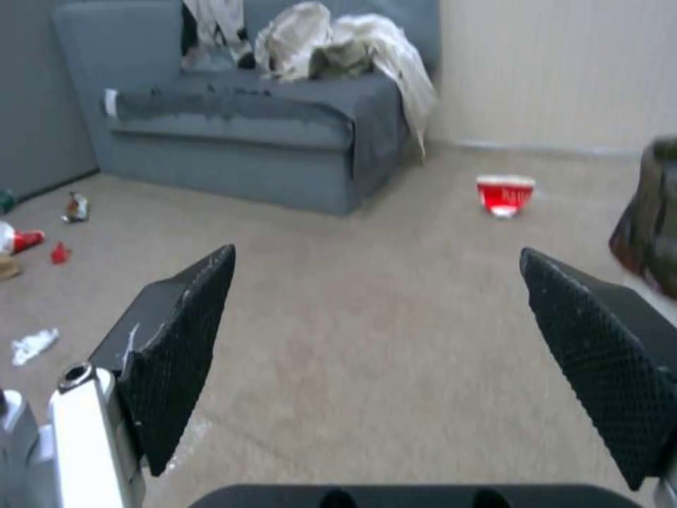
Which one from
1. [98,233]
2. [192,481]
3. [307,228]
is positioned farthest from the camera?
[98,233]

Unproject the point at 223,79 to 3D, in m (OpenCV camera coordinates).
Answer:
(-0.463, -0.547, 1.400)

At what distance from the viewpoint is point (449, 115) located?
1566 millimetres

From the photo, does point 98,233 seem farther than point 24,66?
No

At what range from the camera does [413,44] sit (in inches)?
54.68

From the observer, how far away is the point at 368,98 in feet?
3.386

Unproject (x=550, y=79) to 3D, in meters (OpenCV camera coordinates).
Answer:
(0.842, -0.537, 1.369)

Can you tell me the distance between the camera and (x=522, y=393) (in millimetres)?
533

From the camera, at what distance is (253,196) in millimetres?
1239

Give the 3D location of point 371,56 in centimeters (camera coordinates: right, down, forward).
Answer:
(12.4, -55.7, 127.0)

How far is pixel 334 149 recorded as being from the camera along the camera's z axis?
3.299ft

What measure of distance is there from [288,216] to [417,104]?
0.584 m

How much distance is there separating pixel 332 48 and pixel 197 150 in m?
0.575

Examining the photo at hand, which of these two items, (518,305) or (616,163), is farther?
(616,163)

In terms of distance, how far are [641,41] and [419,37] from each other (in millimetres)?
772

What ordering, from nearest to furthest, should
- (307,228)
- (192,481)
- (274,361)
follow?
(192,481) → (274,361) → (307,228)

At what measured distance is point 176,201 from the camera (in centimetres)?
132.1

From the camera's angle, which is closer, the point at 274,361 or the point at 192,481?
the point at 192,481

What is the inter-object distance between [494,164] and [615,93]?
47.2 cm

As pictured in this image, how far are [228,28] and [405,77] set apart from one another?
987mm

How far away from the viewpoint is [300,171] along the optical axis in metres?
1.101

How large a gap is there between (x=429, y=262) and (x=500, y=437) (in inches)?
16.74

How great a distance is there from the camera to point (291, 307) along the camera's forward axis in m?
0.731
